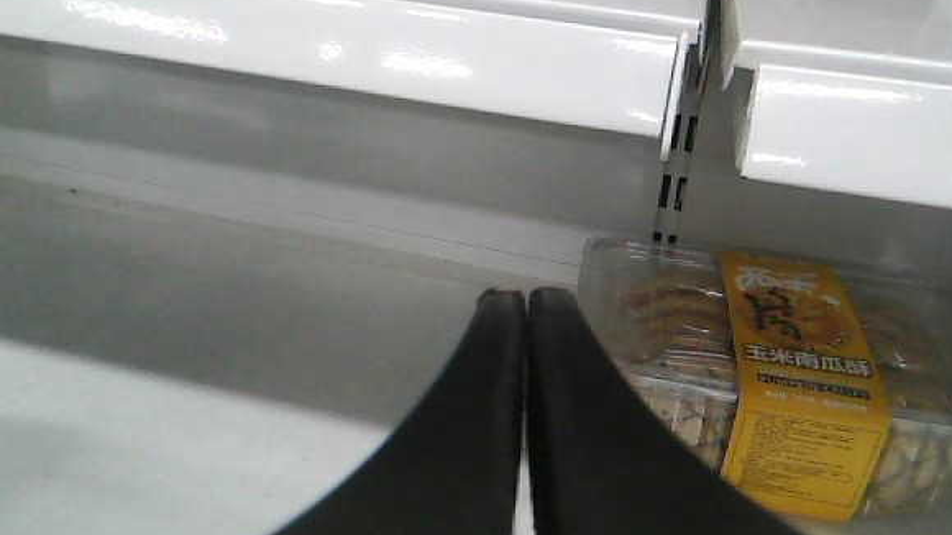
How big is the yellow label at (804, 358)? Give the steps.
Real span: about 15.1 cm
Edge pixels: (804, 264), (806, 513)
Apparent span = sqrt((806 - 804)^2 + (513 - 264)^2) = 249 px
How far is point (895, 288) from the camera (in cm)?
52.2
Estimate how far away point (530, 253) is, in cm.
66.6
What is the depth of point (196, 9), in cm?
25.3
